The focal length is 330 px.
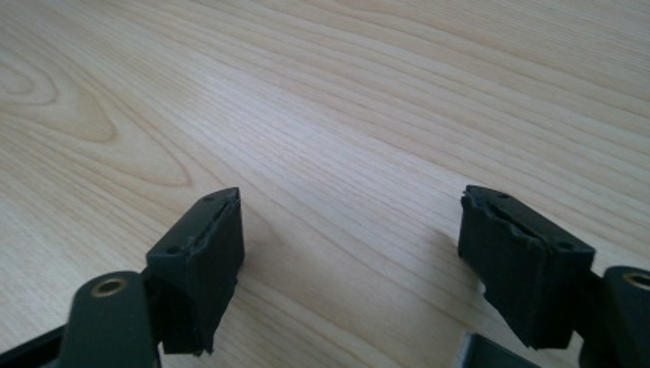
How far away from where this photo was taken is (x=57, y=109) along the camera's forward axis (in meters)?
0.14

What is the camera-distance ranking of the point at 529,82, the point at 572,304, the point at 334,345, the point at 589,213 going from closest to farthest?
the point at 572,304, the point at 334,345, the point at 589,213, the point at 529,82

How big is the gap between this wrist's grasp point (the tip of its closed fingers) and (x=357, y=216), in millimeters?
5

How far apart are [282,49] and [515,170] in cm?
11.1

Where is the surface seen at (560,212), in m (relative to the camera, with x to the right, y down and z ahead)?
(0.081, 0.010, 0.114)

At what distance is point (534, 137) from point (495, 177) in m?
0.03

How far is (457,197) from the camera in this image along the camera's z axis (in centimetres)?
11.6

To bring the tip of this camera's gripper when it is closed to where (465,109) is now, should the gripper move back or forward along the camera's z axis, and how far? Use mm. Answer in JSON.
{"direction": "forward", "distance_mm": 24}

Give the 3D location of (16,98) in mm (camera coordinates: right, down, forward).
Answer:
(-129, -36, 139)

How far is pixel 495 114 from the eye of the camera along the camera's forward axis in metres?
0.14

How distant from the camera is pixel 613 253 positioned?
0.11 metres

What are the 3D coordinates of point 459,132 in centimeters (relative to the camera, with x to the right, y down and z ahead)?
(5.3, -2.0, 13.0)

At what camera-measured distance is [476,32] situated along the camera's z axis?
0.16m

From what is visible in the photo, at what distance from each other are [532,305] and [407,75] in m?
0.11

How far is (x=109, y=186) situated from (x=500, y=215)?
12.4 centimetres

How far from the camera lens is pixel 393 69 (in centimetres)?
14.8

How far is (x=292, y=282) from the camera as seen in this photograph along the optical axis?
0.332 feet

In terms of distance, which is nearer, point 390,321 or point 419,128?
point 390,321

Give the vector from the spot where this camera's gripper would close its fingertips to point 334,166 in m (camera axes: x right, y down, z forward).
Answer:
(-0.005, -0.013, 0.010)

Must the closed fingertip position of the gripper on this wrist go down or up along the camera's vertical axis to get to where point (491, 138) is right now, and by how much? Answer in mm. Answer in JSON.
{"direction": "up", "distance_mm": 24}

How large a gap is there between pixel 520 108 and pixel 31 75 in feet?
0.69

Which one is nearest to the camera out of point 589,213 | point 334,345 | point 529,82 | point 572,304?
point 572,304

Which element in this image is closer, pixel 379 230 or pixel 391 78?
pixel 379 230

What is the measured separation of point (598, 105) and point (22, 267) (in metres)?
0.22

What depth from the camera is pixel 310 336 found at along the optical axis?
94mm

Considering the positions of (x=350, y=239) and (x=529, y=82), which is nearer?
(x=350, y=239)

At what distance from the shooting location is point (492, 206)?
7.7 centimetres
